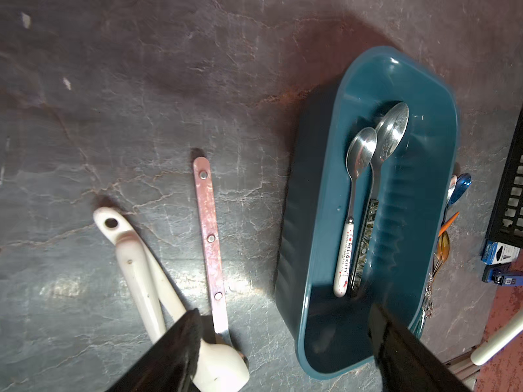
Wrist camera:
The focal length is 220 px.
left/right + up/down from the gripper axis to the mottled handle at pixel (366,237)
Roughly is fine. Right by 4 inches / down by 3 inches
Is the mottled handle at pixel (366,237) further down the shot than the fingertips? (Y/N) N
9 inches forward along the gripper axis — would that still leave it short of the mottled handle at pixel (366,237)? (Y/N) N
